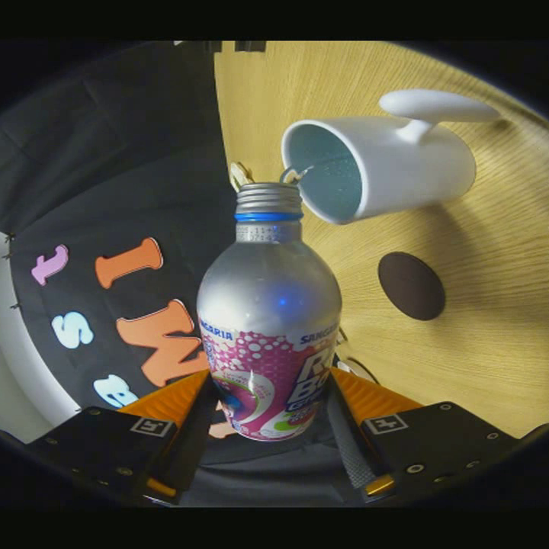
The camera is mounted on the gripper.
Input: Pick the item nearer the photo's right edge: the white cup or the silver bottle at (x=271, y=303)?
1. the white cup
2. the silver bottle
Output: 1
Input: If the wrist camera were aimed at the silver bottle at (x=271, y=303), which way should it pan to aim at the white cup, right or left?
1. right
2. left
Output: 1
